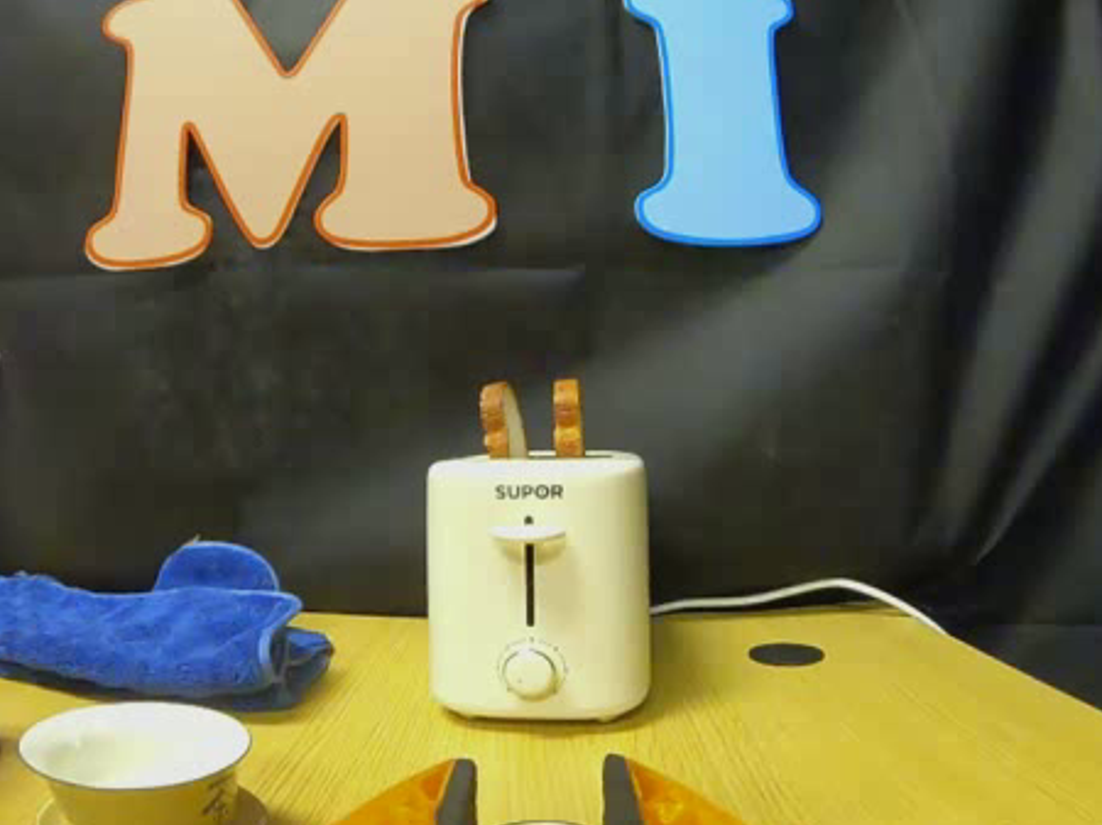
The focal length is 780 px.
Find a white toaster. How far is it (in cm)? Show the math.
Pixel: (539, 588)
Edge pixels: (427, 589), (647, 584)
Size in pixels = sqrt((647 - 427)**2 + (589 - 584)**2) = 220 px
Actual size ~ 13.0 cm
Depth = focal length * actual size / size in pixels = 780 * 13.0 / 220 = 46.1 cm
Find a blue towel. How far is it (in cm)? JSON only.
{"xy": [192, 637], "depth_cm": 46.1}
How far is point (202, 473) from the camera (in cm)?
71.0
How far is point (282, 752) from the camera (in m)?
0.382
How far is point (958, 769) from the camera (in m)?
0.314
